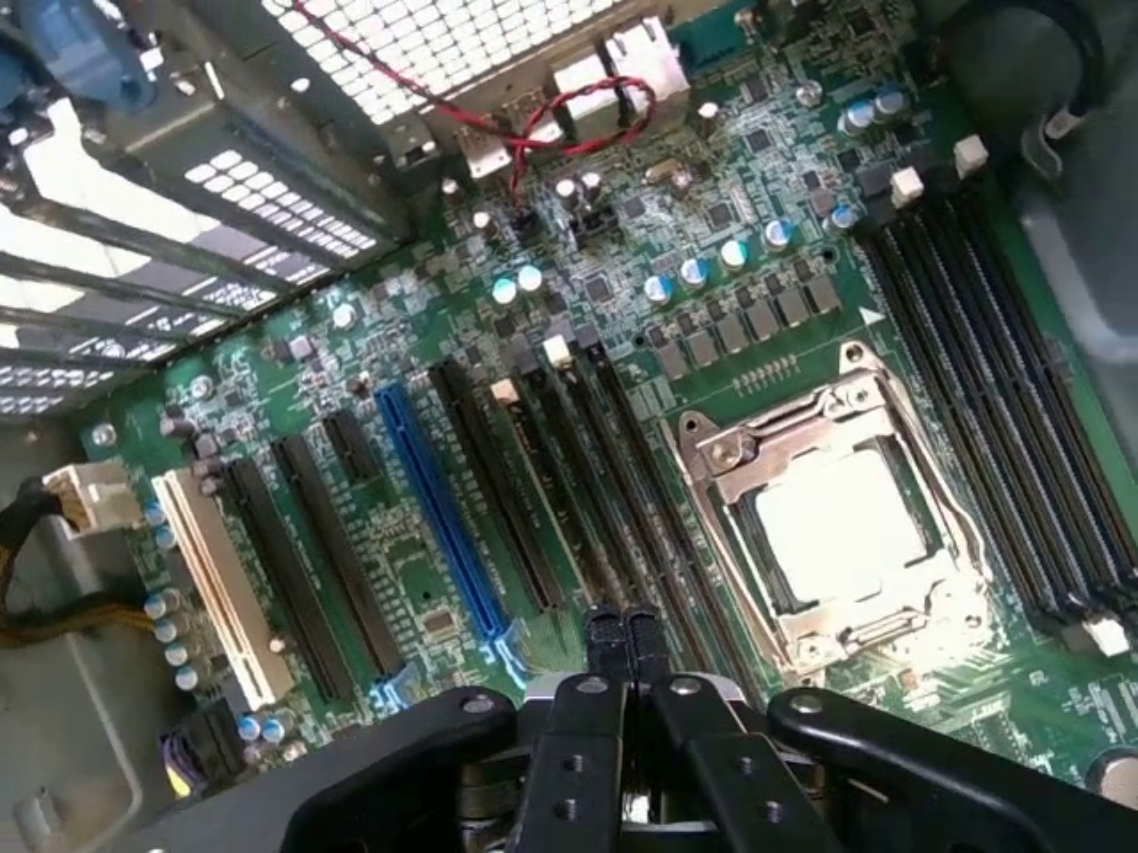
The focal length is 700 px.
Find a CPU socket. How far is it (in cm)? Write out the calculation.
Pixel: (843, 537)
Edges: (786, 402), (896, 659)
Size in the image = sqrt((896 - 786)**2 + (659 - 402)**2) = 280 px
Actual size ~ 9.1 cm
Depth = focal length * actual size / size in the image = 700 * 9.1 / 280 = 22.8 cm
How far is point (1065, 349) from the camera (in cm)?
21.9
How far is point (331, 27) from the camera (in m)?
0.15
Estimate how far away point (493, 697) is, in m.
0.10
